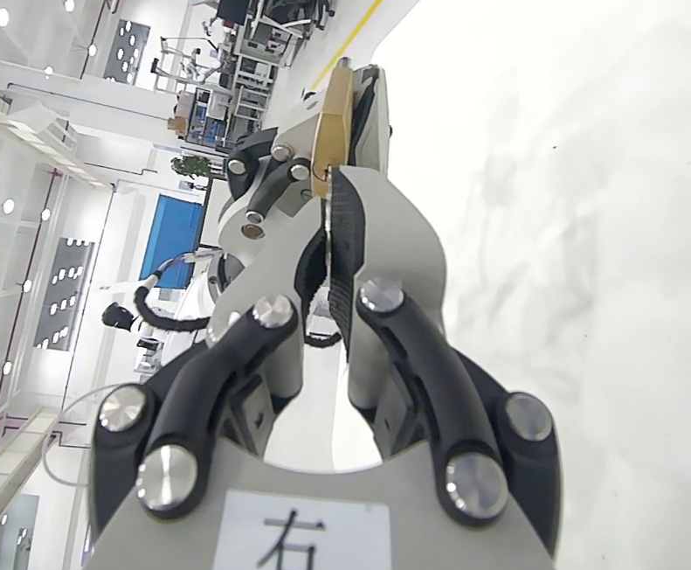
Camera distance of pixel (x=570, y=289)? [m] Approx. 0.286 metres.
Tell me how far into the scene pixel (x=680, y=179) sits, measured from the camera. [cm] Approx. 22.0 centimetres.
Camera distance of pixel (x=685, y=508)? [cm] Approx. 21.5 centimetres.
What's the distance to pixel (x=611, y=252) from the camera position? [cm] Approx. 25.8 centimetres.
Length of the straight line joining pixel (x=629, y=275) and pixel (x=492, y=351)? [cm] Approx. 12.9 centimetres.
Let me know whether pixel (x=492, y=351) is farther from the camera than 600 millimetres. No.
